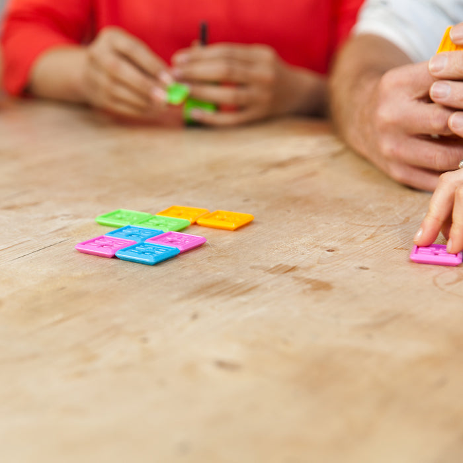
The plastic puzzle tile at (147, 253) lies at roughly 53.4 cm from the camera.
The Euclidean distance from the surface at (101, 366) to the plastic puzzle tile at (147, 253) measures 10.5 cm.
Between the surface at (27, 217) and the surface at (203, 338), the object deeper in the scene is the surface at (27, 217).
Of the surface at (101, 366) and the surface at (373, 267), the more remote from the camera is the surface at (373, 267).
